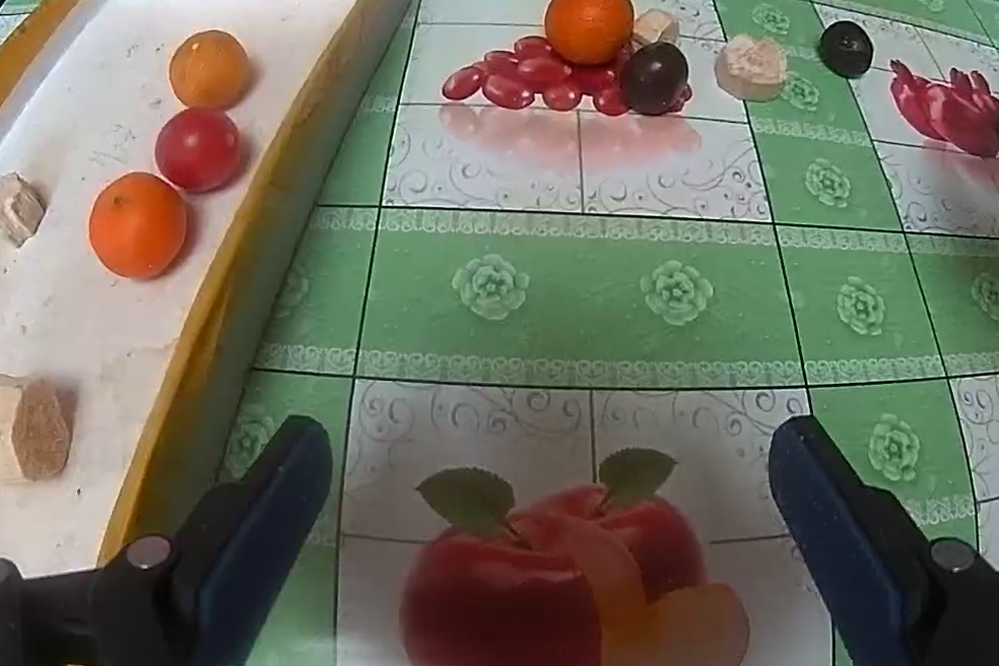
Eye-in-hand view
**Question:** If the camera had to dodge the yellow-edged tray at (315, 79), which way should it dodge, right or left?
**Answer:** right

**Question:** If you number the objects in this photo along a horizontal line so that the tomato at (198, 150) gets a larger number than the dark plum, do you start counting from the left or right?
**Answer:** right

**Question:** Assuming x increases rightward, does the tomato at (198, 150) have a larger x-coordinate than the image's centre pixel?
**Answer:** no

**Question:** If someone accidentally deleted half the image and the pale chunk vanished, which half went, left or right?
**Answer:** right

